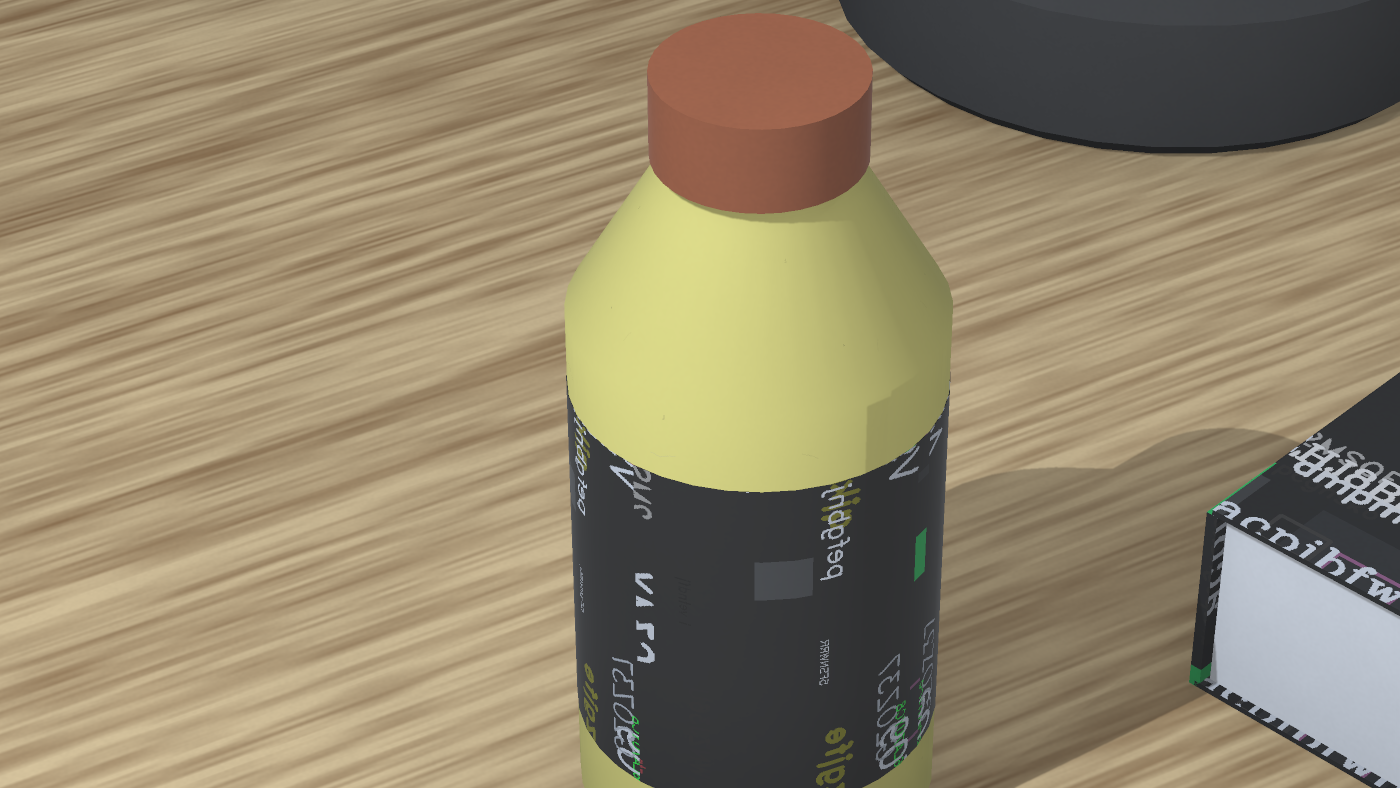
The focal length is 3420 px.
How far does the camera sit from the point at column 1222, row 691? Approximately 53.8 centimeters.
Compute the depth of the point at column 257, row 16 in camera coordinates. Approximately 71.2 centimeters.
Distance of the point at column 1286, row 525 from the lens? Approximately 51.7 centimeters.
